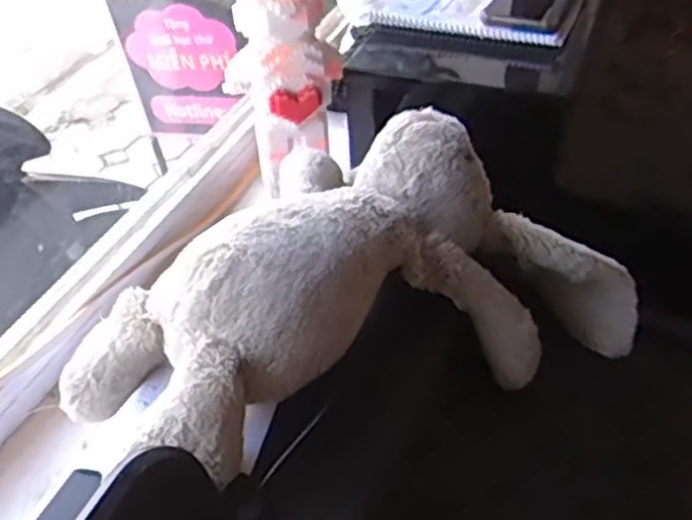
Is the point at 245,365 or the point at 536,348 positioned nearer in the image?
the point at 245,365

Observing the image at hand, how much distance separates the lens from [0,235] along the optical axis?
1444mm

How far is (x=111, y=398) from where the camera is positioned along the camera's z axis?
538 mm

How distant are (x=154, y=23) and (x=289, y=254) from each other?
1.85m

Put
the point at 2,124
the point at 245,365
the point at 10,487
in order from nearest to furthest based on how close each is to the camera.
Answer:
the point at 245,365 → the point at 10,487 → the point at 2,124

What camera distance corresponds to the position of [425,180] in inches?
22.81

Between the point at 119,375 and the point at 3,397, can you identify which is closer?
the point at 119,375

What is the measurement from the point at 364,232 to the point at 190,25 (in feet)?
5.75

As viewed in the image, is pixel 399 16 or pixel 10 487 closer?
pixel 10 487

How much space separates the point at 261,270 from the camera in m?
0.47

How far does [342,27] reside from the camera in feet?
3.79

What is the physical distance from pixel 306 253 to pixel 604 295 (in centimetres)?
29.0

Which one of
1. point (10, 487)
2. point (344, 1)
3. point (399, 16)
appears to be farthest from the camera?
point (344, 1)

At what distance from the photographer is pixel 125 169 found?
2.73m

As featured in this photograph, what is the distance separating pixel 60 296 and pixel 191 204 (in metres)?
0.22

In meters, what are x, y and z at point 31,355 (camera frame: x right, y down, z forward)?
(-0.311, 0.095, 0.749)

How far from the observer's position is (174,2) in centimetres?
209.1

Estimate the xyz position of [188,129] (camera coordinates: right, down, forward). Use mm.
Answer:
(-469, -385, 2284)

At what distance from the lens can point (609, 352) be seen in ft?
2.12

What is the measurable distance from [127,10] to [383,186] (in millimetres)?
1804

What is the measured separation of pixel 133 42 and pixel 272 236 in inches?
75.18

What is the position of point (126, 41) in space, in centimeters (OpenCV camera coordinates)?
(-63.5, -62.8, 223.9)

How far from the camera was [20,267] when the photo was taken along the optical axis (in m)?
1.46
